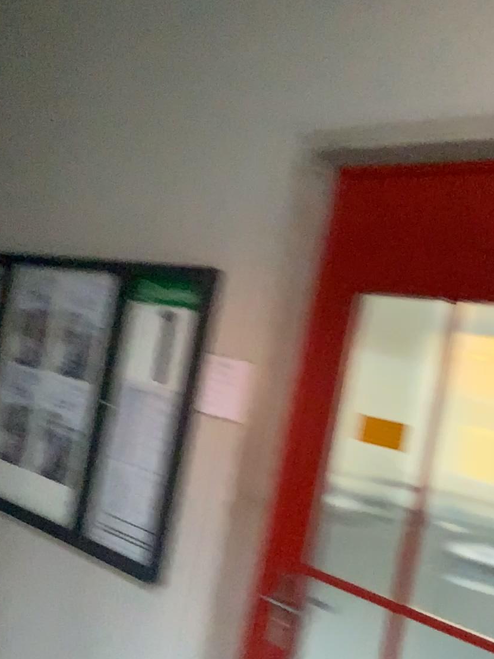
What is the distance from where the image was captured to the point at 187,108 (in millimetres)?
3652

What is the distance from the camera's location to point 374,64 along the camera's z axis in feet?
9.69

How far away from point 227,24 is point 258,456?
1639 millimetres

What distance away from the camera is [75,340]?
156 inches

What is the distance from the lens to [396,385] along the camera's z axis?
3.13 meters

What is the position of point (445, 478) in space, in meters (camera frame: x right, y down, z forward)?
(0.55, 0.41, 2.56)

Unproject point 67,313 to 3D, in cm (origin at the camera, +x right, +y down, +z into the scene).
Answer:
(-77, -7, 404)

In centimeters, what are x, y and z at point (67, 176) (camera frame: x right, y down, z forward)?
(-80, -68, 425)

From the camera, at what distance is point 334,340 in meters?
2.96

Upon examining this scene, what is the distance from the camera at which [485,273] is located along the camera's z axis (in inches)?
102

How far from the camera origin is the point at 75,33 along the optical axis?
174 inches

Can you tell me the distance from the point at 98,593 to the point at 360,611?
1202mm

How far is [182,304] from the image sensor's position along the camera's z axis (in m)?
3.43

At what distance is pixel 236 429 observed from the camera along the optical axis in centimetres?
310

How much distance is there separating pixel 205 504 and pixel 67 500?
856 mm

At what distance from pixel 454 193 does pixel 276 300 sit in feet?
2.26
